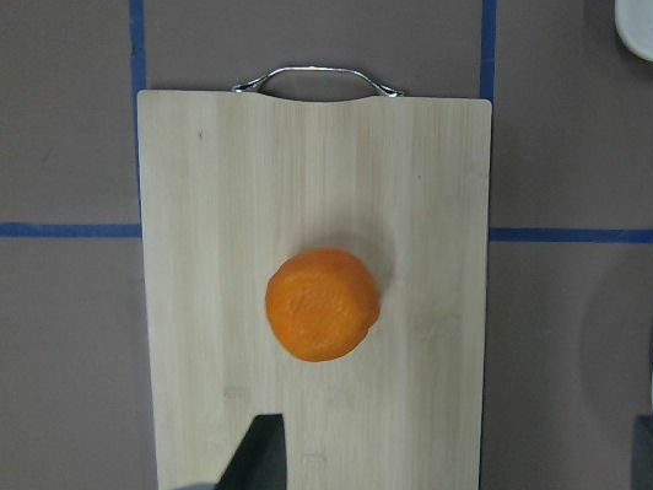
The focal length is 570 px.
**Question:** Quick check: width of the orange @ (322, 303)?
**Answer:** 2.8 inches

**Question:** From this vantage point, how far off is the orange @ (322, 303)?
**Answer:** 13.7 inches

